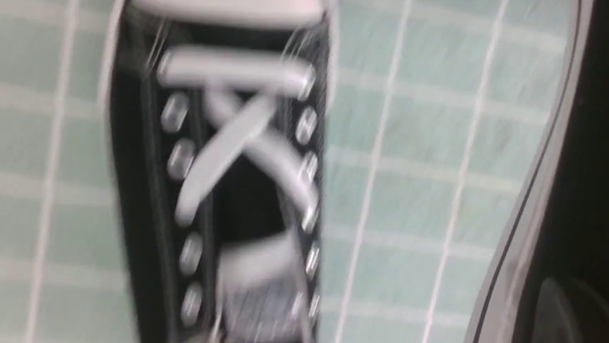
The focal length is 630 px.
What is the distance between the camera and the point at 11,287? Reply in plain English.
The point at 11,287 appears at a camera distance of 29.5 cm.

In terms of distance to the camera, which is greater: the point at 530,71 or the point at 302,149? Reply in plain English.
Between the point at 302,149 and the point at 530,71, the one that lies farther from the camera is the point at 530,71.

Would you say the point at 332,305 lies more than 18 cm from where the camera is? Write 1 for yes and 0 for no.
1

Looking at this photo, what's the depth of the point at 556,341? Reply in plain English.
The scene depth at the point at 556,341 is 9.9 cm.

How far off is the point at 229,230 from whoever took this picture? Reply in plain English.
The range from the camera to the point at 229,230 is 22.2 cm.

What is the distance between the point at 229,230 and the point at 257,216, measured point to point? Reply in plain English.
The distance of the point at 229,230 from the point at 257,216 is about 1.1 cm.

